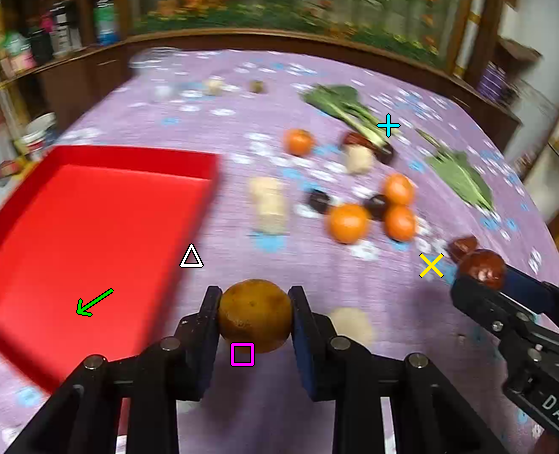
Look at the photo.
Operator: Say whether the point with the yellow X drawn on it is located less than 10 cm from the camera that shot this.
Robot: no
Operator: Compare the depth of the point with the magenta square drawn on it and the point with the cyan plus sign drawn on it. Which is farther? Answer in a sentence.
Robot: I'd go with the point with the cyan plus sign drawn on it.
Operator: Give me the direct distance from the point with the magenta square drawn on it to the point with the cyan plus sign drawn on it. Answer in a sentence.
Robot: That's roughly 40.8 cm.
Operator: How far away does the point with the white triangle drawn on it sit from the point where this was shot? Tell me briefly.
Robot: 19.3 cm, roughly.
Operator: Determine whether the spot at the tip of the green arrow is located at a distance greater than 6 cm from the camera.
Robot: yes
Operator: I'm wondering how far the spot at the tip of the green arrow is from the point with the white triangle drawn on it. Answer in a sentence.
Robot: I'd say 10.5 cm.
